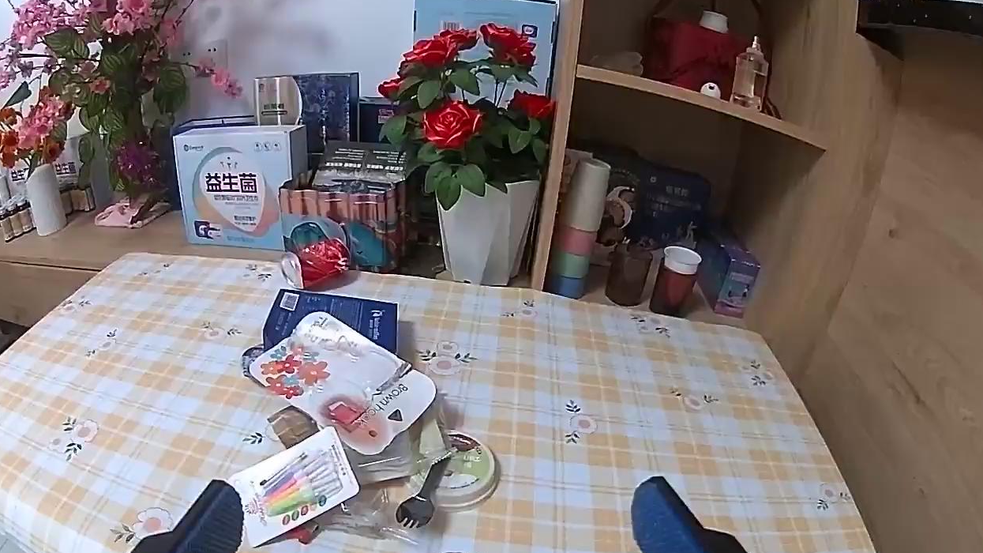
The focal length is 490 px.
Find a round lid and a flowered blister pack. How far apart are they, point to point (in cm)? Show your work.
Round lid: at (470, 476), depth: about 41.9 cm
Flowered blister pack: at (357, 390), depth: about 44.1 cm
Offset across the image: about 12.7 cm
Depth offset = 44.1 - 41.9 = 2.2 cm
Total distance = sqrt(offset across the image^2 + depth offset^2) = sqrt(12.7^2 + 2.2^2) = 12.9 cm
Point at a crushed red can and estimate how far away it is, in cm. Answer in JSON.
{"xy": [326, 258], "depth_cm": 72.5}
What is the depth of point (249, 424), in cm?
47.3
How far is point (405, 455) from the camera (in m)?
0.424
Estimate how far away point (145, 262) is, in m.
0.769
